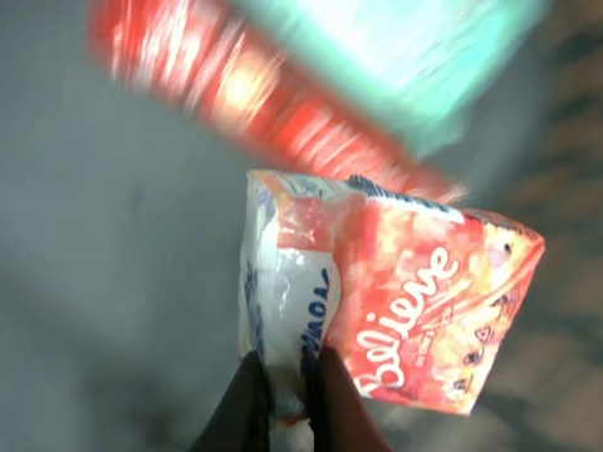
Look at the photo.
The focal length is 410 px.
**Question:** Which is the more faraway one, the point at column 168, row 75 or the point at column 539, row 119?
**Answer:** point at column 539, row 119

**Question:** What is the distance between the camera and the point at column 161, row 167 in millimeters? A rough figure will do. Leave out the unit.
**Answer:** 151

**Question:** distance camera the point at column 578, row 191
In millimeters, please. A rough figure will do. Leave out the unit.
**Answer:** 161

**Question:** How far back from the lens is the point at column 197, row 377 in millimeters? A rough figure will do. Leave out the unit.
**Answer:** 170

